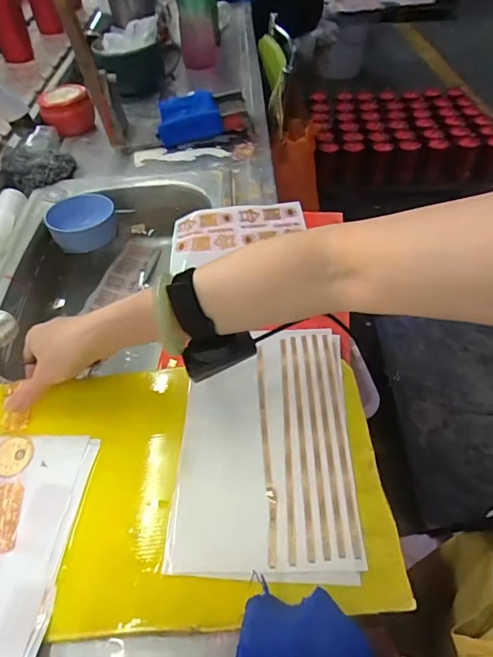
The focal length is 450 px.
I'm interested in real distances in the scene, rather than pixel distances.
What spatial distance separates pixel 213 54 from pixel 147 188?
64.9 centimetres

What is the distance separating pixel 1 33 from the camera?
3.767ft

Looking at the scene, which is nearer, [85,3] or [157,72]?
[157,72]

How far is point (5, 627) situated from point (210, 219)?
1.759ft

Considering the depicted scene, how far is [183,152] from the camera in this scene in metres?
0.853

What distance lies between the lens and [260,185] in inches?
29.92

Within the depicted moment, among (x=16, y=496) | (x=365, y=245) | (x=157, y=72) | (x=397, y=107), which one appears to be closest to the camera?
(x=365, y=245)

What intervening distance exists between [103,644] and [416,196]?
2216 mm

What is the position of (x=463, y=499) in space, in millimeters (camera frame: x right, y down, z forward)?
(493, 387, 1015)

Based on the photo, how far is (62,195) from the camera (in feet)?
2.597

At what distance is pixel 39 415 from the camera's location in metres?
0.461

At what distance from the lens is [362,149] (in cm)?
186.7

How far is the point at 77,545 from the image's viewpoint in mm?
381

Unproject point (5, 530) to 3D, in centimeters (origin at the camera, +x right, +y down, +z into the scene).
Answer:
(-21.2, 17.7, 39.3)

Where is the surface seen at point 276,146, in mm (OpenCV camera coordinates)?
(65, -393, 969)

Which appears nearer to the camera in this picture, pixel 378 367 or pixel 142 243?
pixel 142 243

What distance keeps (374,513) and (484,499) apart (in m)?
0.816

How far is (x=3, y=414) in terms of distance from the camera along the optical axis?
0.463 m

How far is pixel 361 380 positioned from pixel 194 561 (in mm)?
657

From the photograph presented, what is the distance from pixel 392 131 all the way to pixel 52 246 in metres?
1.766

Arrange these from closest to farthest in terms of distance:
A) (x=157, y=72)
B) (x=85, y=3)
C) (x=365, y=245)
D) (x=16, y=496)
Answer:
(x=365, y=245) < (x=16, y=496) < (x=157, y=72) < (x=85, y=3)

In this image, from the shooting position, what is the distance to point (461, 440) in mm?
1085

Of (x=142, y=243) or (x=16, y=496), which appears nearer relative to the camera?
(x=16, y=496)
